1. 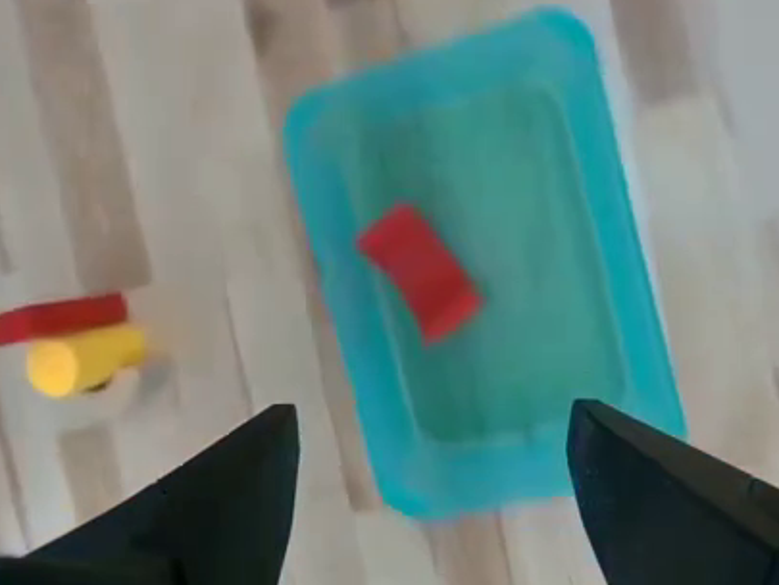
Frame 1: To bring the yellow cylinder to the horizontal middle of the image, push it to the right.
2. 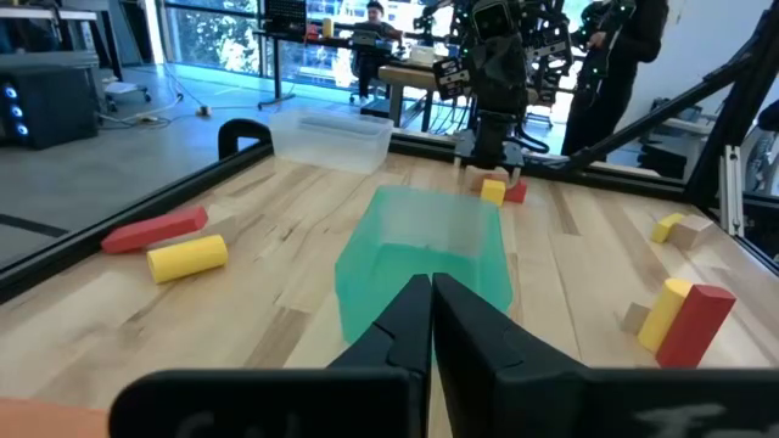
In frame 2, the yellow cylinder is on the left.
